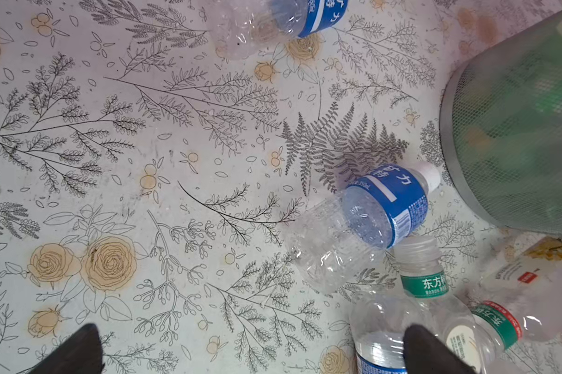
Compared with the blue-labelled bottle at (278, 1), is the green-printed label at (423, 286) on the right or the left in the picture? Answer: Right.
Tell me whether the blue-labelled bottle needs to go down or up in the image to reach the green-printed label. Answer: Down.
